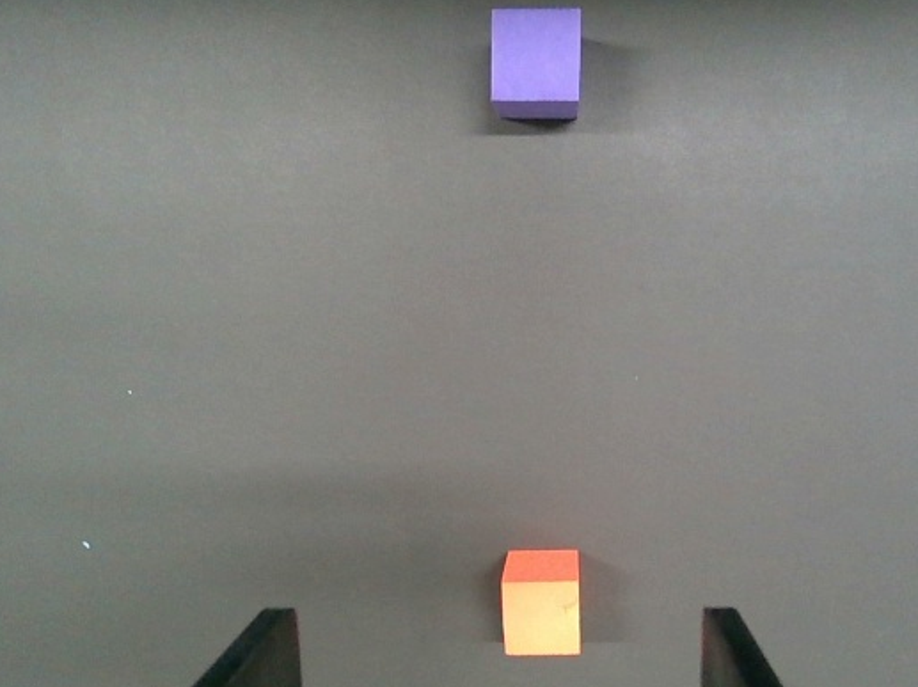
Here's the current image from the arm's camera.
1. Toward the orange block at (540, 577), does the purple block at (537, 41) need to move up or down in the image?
down
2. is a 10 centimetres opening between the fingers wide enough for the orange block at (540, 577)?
yes
